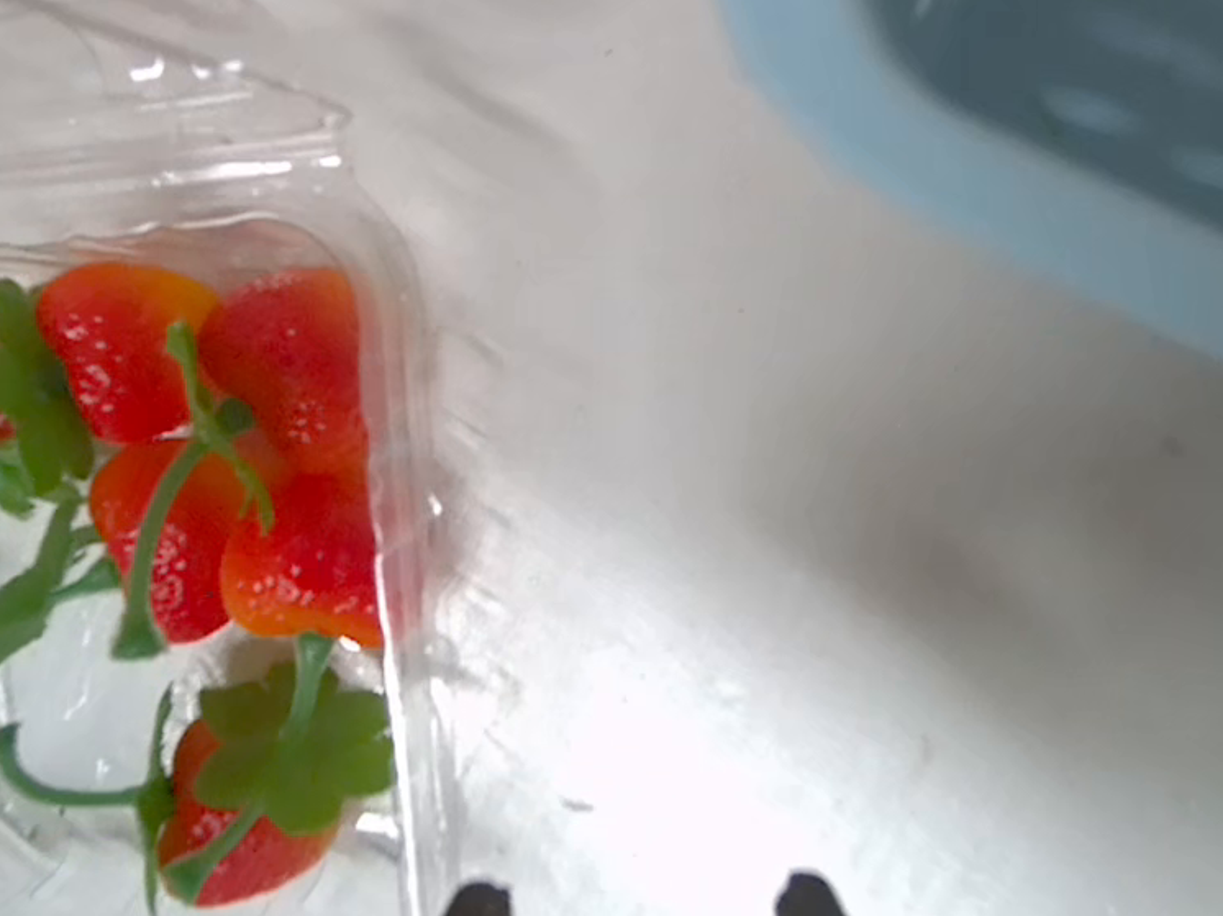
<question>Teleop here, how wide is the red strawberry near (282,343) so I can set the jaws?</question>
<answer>2.1cm</answer>
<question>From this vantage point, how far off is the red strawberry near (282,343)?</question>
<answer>15.3cm</answer>
